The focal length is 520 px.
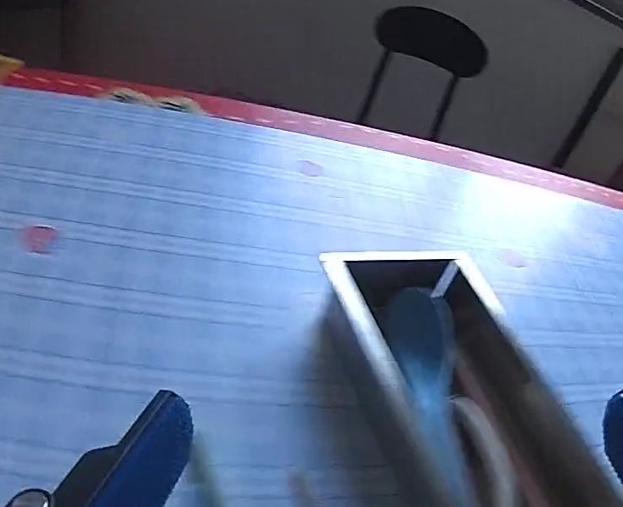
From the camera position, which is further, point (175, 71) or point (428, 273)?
point (175, 71)

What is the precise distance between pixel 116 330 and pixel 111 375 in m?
0.028

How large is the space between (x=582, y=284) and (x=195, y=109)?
0.381 m

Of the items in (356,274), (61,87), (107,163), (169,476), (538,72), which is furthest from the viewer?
(538,72)

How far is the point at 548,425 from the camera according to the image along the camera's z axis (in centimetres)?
24.5

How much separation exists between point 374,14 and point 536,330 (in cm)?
96.9

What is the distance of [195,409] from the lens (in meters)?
0.239

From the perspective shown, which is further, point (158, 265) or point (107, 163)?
point (107, 163)

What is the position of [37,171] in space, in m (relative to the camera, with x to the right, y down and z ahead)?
(-0.195, -0.056, 0.331)

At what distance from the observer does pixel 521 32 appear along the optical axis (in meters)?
1.171

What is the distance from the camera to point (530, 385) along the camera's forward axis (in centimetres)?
25.9

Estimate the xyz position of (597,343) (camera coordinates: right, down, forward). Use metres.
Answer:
(0.221, 0.071, 0.360)

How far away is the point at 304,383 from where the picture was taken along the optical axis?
0.880ft

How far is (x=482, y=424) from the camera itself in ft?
0.827

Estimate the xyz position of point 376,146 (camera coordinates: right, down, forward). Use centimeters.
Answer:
(6.1, -10.3, 49.6)

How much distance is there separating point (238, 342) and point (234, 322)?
14 millimetres

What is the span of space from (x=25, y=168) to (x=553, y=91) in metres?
1.354

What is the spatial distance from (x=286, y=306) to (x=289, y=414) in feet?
0.244

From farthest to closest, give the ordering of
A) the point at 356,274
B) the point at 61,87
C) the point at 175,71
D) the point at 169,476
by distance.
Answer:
1. the point at 175,71
2. the point at 61,87
3. the point at 356,274
4. the point at 169,476

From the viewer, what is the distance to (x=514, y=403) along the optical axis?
0.880 feet

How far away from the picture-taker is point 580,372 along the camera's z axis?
32.9 centimetres

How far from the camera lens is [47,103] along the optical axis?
39.8 centimetres

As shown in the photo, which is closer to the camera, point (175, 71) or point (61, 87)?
point (61, 87)
